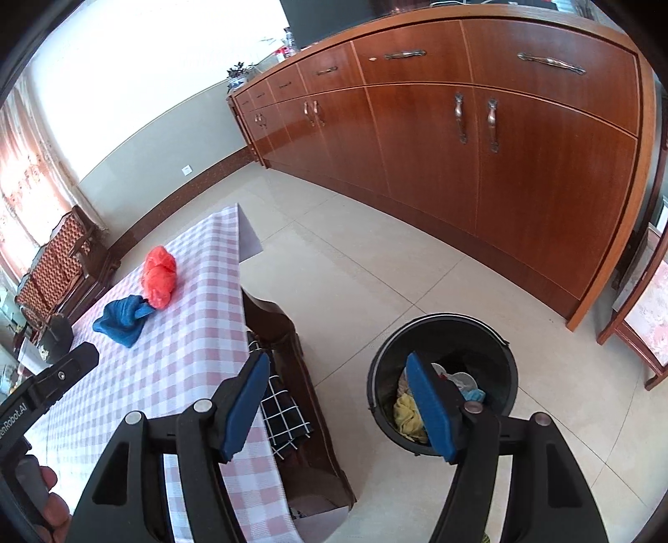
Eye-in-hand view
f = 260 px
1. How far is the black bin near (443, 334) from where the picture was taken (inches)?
17.5 inches
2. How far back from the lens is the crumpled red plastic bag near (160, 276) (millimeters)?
281 millimeters
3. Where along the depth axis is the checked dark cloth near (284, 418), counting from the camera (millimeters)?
489 millimeters
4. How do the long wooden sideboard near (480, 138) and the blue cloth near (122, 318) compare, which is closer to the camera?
The blue cloth
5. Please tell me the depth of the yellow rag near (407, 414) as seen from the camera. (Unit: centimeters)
44.5 centimeters
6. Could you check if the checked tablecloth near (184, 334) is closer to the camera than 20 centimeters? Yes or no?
No
